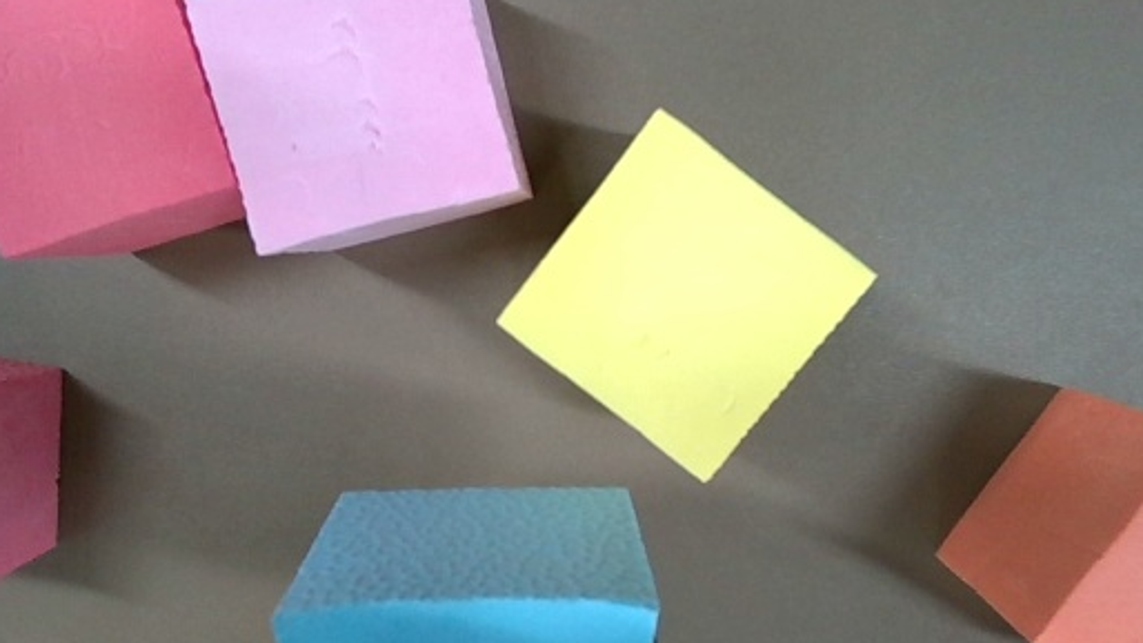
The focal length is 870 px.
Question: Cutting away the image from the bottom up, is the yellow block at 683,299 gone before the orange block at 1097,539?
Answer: no

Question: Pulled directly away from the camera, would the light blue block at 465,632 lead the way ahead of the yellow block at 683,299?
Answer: no

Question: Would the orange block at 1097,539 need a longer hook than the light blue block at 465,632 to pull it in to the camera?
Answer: yes

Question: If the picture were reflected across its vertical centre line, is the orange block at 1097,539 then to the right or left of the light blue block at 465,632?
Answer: left

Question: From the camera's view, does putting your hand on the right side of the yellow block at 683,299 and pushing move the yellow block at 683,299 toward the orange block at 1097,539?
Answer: no

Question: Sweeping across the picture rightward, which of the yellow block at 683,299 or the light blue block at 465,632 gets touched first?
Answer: the light blue block

